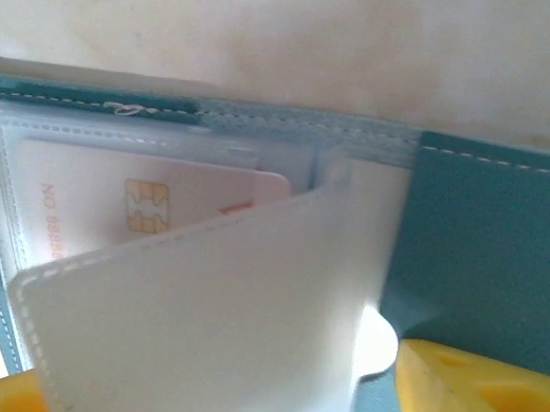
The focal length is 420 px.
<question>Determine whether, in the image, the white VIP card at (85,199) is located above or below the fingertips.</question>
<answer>Above.</answer>
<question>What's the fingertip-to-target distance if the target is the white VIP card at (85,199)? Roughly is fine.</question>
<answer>0.06 metres.</answer>
